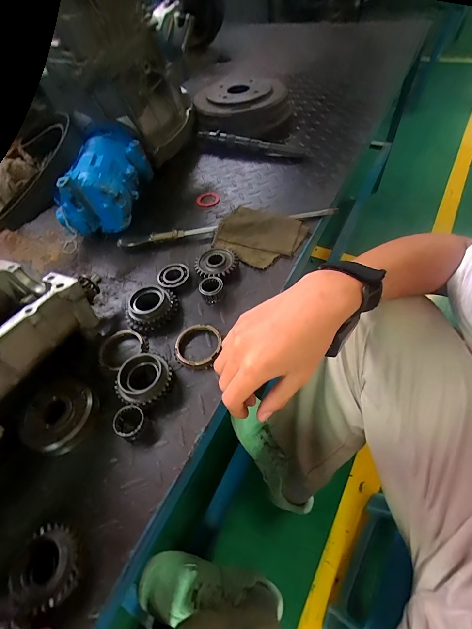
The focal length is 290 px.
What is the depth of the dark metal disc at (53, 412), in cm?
33.9
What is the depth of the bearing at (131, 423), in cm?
32.3
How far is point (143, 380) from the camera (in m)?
0.332
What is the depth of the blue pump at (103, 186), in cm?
56.7
